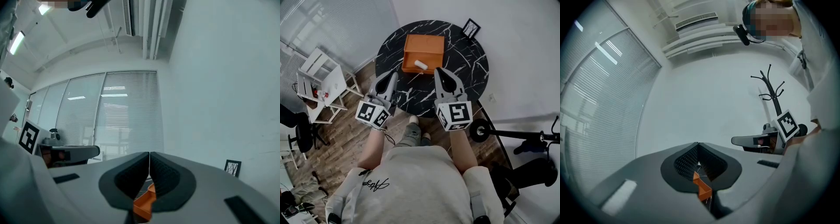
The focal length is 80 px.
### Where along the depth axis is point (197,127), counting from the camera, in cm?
69 cm

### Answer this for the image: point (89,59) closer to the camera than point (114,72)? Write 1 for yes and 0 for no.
0

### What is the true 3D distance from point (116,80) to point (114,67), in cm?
37 cm

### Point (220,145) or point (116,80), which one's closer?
point (220,145)

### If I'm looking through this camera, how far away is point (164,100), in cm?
132 cm

